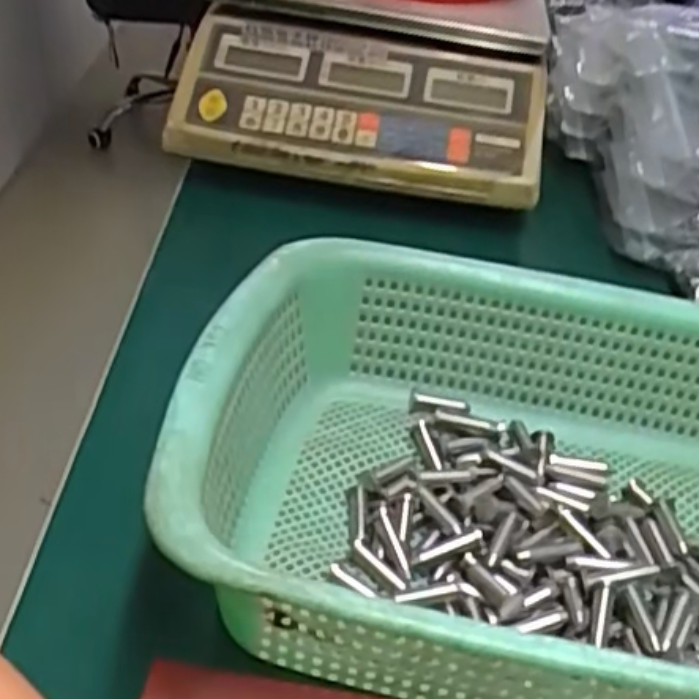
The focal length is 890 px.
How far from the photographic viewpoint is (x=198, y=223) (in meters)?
0.640

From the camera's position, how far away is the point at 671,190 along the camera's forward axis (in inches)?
22.34

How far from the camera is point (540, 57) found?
2.083 ft

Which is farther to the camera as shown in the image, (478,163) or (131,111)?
(131,111)

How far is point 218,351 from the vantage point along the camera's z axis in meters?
0.332

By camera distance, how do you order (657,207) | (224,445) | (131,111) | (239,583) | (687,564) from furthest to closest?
(131,111) → (657,207) → (687,564) → (224,445) → (239,583)

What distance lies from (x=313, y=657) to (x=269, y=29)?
1.428 feet

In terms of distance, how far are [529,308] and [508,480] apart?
0.081m

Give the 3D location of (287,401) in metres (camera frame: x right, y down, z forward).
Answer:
(-0.028, 0.024, 0.407)

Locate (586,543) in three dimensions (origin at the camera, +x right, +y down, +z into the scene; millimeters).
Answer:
(98, 80, 361)

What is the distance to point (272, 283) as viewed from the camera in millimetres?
376

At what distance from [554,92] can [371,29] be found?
0.201 m

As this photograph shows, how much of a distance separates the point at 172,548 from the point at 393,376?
203 millimetres

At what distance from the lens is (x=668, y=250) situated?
586 mm

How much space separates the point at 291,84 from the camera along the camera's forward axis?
599 mm

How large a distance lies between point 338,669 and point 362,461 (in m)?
0.126

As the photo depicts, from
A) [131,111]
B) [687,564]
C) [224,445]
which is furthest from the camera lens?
[131,111]

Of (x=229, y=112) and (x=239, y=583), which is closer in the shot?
(x=239, y=583)

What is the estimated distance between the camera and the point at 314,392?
0.427m

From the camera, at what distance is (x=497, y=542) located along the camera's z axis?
0.358 metres

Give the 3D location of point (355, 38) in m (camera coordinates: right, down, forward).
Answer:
(0.004, -0.205, 0.602)

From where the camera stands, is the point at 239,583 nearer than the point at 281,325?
Yes

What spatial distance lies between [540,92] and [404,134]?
4.19 inches
